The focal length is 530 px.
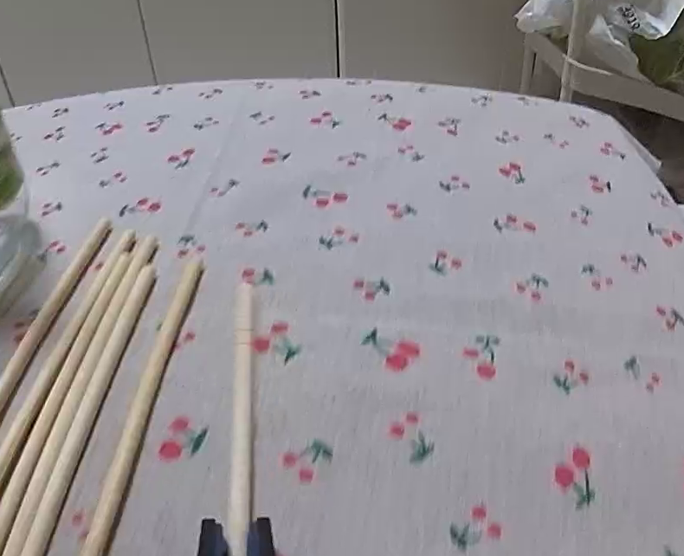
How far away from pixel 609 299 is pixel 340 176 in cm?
12.4

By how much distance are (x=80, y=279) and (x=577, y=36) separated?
0.743m

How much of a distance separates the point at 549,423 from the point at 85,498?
0.441ft

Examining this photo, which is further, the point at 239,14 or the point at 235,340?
the point at 239,14

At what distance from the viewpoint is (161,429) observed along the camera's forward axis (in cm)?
14.0

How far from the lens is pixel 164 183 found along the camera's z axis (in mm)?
235

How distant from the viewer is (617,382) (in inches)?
6.20

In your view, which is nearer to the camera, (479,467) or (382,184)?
(479,467)

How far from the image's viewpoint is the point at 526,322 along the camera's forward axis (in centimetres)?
17.5

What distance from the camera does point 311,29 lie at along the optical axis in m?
0.944

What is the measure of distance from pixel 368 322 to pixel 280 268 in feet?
0.132

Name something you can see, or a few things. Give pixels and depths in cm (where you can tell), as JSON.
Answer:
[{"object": "white wire rack", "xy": [657, 18]}, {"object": "round table", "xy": [493, 260], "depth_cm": 19.8}]

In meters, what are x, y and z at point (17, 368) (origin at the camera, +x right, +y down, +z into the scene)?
(-0.107, 0.026, 0.152)

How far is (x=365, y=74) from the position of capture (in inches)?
39.46

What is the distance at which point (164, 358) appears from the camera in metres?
0.157

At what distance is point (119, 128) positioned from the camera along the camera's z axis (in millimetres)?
280

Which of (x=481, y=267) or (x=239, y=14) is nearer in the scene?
(x=481, y=267)

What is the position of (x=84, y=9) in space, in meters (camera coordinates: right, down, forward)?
(-0.474, -0.583, 0.904)
